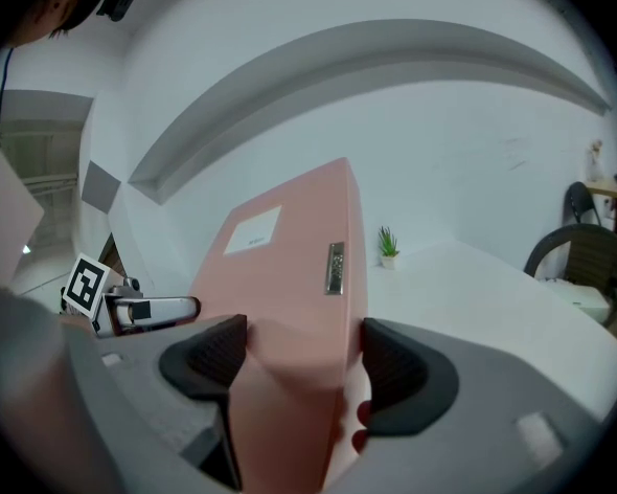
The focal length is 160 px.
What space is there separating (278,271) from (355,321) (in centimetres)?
5.7

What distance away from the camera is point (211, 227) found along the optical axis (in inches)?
24.39

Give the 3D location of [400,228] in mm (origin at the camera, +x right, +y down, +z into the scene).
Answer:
(302, -58, 479)

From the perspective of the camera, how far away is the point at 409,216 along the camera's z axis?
0.462 m

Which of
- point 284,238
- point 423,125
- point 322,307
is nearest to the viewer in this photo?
point 322,307

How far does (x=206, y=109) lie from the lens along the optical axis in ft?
1.257

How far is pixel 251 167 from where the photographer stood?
0.517 meters

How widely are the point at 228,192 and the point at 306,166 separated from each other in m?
0.325

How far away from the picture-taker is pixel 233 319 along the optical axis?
82mm

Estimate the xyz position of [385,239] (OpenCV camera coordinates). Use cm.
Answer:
(24.4, -2.3, 47.4)

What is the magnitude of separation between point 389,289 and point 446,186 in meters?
0.391

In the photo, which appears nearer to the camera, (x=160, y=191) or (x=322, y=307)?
(x=322, y=307)

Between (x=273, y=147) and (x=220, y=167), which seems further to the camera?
(x=220, y=167)

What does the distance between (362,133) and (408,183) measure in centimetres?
21.7

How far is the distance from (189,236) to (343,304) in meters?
0.842

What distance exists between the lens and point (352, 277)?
88 millimetres

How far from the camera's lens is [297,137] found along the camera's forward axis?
18.11 inches

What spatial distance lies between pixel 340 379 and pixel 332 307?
0.034m

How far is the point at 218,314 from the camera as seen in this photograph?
0.110 meters

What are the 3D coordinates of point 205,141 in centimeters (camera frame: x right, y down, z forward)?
(-43.8, -44.7, 51.6)

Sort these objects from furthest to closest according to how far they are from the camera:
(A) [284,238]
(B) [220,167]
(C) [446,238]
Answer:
(B) [220,167] > (C) [446,238] > (A) [284,238]

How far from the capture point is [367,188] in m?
0.466

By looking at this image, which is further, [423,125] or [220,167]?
[220,167]
